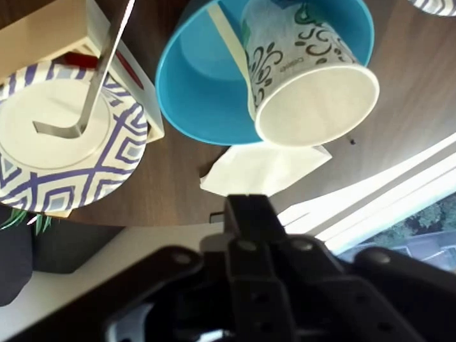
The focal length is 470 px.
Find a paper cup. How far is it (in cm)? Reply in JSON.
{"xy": [298, 60], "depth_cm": 31.6}
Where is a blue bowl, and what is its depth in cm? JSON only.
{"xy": [196, 91], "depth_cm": 44.0}
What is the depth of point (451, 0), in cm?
38.7
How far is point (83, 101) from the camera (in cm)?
40.3
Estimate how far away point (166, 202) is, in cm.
65.3
